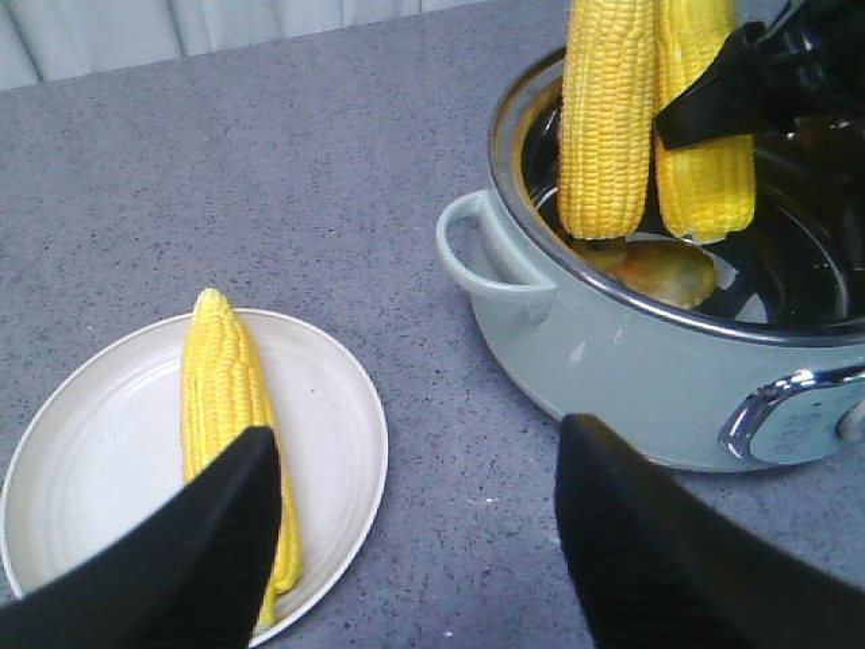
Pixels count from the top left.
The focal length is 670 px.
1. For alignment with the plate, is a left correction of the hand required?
yes
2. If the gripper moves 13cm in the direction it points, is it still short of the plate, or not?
yes
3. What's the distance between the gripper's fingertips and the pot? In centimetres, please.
roughly 21.5cm
